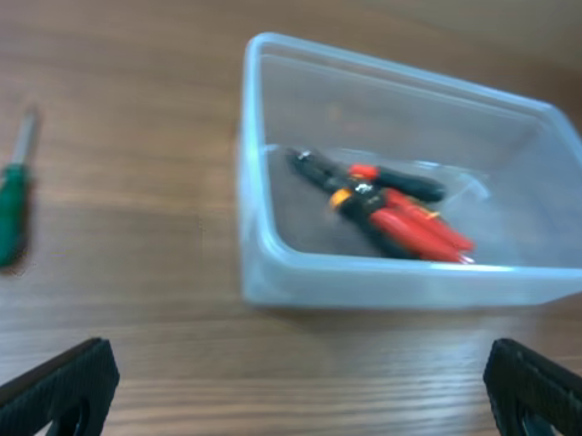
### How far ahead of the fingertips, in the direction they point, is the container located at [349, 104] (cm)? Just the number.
28.6

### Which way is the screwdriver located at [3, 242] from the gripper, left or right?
left

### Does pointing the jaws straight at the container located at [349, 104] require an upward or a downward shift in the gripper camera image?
up

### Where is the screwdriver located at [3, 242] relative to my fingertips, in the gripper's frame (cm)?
left: 17.5; down: 4.0; forward: 12.7

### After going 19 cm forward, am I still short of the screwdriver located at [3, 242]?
Nope

